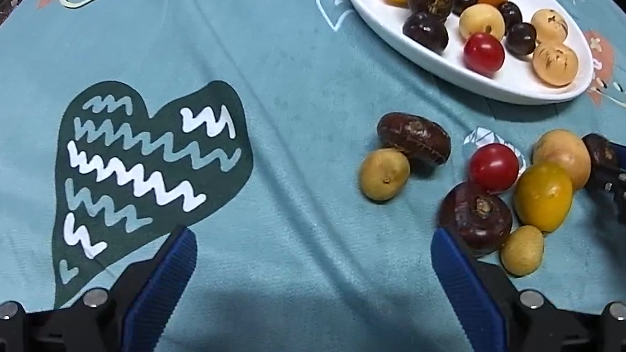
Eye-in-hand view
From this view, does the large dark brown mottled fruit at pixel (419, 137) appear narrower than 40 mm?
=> yes
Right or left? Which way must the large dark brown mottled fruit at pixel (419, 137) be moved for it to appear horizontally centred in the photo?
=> left
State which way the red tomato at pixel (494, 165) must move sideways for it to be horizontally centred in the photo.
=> left
